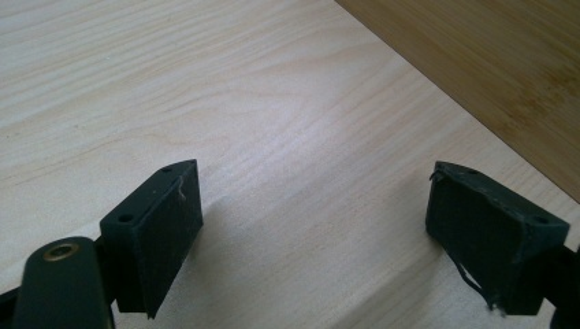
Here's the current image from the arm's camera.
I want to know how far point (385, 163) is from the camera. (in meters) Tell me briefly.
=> From the lens, point (385, 163) is about 0.113 m away.
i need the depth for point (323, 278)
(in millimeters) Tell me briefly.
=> The distance between the lens and point (323, 278) is 93 mm.
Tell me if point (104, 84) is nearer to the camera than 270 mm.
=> Yes.
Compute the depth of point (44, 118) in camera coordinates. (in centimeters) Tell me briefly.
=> Point (44, 118) lies at roughly 12.4 cm from the camera.
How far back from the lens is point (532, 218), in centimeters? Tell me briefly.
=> Point (532, 218) lies at roughly 6.1 cm from the camera.
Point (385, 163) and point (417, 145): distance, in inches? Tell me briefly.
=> Between point (385, 163) and point (417, 145), the distance is 0.6 in.
